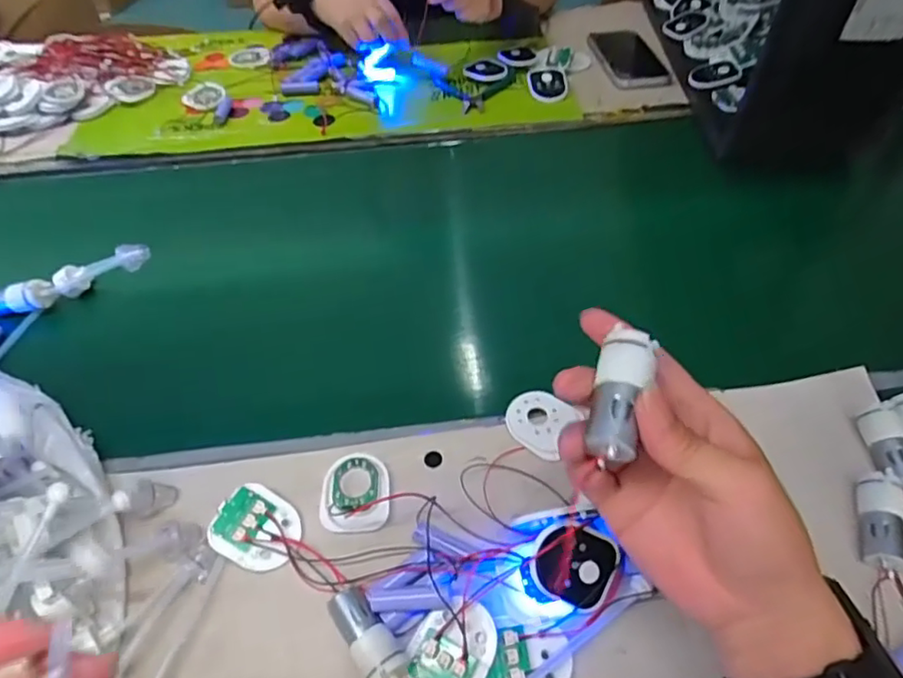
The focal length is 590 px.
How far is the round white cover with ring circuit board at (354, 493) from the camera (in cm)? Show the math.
Edge pixels: (355, 453), (355, 533)
Actual span ≈ 5.7 cm
Apparent span = 533 - 453 = 80 px
Depth = focal length · actual span / apparent span = 590 · 5.7 / 80 = 42.0 cm
